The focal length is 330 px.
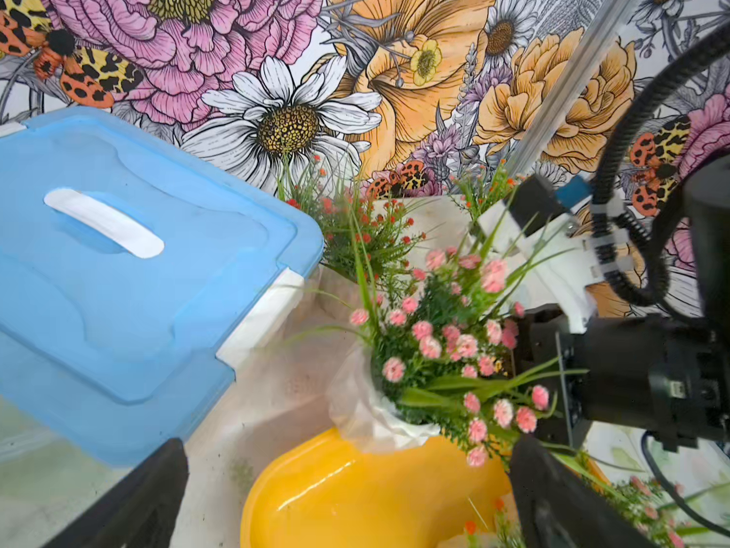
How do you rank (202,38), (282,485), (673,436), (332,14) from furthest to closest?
(332,14) > (202,38) > (282,485) > (673,436)

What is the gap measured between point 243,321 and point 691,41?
776 millimetres

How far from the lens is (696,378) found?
0.529 feet

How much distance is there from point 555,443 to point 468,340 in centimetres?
6.7

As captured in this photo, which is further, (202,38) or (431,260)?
(202,38)

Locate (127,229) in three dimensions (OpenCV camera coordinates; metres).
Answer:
(-0.199, -0.034, 0.268)

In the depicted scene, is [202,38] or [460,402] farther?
[202,38]

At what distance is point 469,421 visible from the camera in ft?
0.601

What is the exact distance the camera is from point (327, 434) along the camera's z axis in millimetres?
314

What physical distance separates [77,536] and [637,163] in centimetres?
83.0

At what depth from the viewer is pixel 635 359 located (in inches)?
6.96

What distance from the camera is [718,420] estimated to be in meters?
0.160

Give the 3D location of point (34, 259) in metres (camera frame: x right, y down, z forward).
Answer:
(-0.245, -0.010, 0.235)

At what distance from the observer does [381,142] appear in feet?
2.096

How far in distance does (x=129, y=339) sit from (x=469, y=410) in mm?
220

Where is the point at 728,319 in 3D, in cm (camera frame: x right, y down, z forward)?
(15.5, 1.8, 14.7)

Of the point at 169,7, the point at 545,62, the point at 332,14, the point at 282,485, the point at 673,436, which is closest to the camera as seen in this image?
the point at 673,436

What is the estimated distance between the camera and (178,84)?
440 millimetres

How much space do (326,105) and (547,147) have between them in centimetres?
53.3

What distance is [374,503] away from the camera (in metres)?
0.354

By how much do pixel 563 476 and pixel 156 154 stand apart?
1.342 ft

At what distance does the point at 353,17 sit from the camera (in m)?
0.469

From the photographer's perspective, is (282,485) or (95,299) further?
(282,485)
